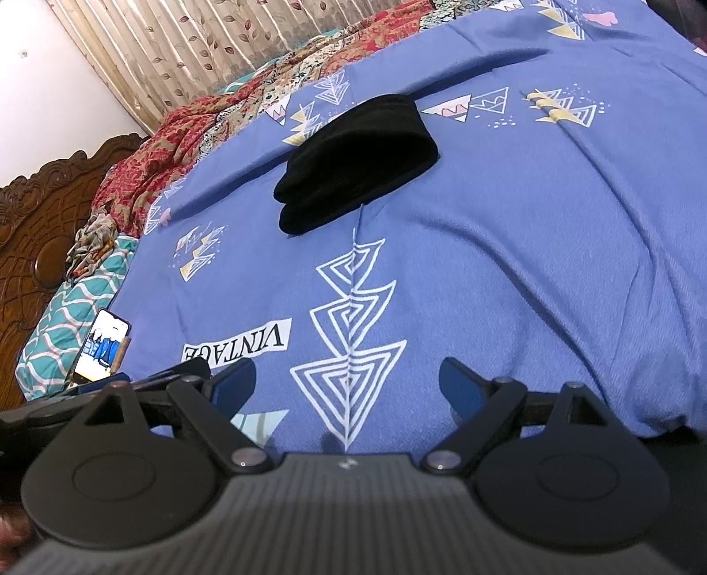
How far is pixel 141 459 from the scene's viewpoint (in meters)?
0.047

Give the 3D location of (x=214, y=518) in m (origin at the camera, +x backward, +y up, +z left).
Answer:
(-0.038, -0.036, 0.022)

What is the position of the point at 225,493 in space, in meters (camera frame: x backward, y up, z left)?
(-0.044, -0.035, 0.022)

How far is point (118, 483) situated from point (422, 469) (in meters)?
0.058

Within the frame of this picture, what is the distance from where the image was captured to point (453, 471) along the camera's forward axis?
0.052 metres

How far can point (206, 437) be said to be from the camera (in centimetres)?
6.0

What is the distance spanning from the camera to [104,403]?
0.217ft

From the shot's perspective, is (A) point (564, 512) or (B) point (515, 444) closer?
(A) point (564, 512)

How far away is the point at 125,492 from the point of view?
0.037 meters

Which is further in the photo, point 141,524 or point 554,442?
point 554,442

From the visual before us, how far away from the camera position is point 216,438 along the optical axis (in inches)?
2.38

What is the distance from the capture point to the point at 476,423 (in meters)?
0.068

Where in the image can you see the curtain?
(186,53)

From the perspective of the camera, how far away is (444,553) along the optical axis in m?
0.033

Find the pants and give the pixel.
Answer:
(356, 164)

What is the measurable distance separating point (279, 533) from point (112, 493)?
0.031m
